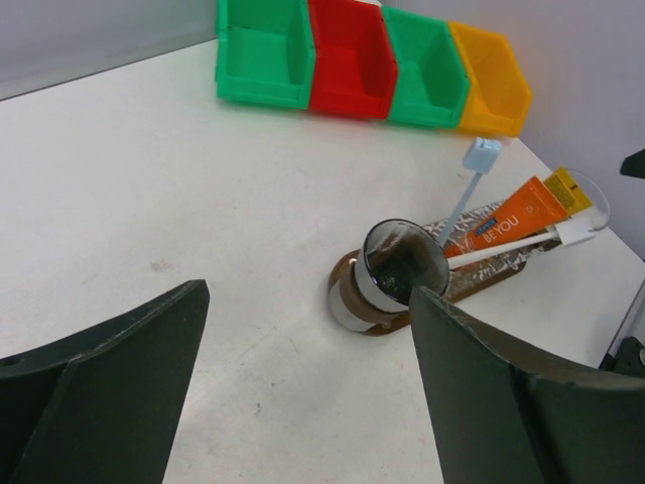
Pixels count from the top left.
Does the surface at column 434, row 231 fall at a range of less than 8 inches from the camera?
No
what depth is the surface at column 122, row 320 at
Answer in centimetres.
About 10.2 centimetres from the camera.
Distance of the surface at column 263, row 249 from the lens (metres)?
Depth: 0.453 metres.
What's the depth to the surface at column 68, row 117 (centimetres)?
That's 44.9 centimetres.
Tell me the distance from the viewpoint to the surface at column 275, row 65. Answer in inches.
Roughly 23.0 inches.
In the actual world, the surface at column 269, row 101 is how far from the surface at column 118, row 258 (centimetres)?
That's roughly 27.3 centimetres.
